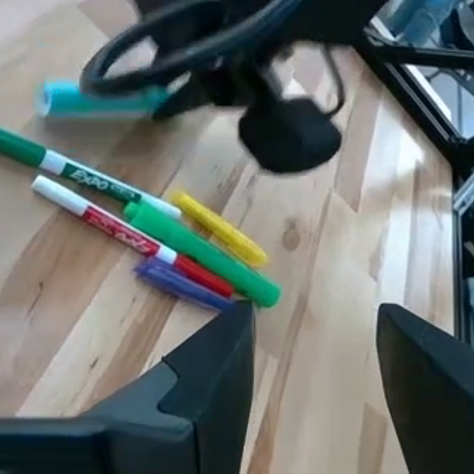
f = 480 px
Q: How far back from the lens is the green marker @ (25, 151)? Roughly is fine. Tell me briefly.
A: 260mm from the camera.
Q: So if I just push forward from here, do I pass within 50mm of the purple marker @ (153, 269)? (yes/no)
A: No
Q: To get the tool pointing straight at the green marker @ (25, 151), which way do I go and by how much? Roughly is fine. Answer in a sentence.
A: Shift it 152mm to the left and 15mm up.
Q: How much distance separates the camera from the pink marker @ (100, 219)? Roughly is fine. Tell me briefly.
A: 278mm or so.
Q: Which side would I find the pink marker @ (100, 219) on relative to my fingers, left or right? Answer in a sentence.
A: That's left.
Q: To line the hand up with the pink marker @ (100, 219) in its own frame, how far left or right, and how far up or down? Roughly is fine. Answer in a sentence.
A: It's 117mm to the left and 25mm down in the gripper's frame.
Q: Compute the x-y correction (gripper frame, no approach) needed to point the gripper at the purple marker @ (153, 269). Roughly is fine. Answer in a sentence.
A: Go 89mm to the left and 57mm down.
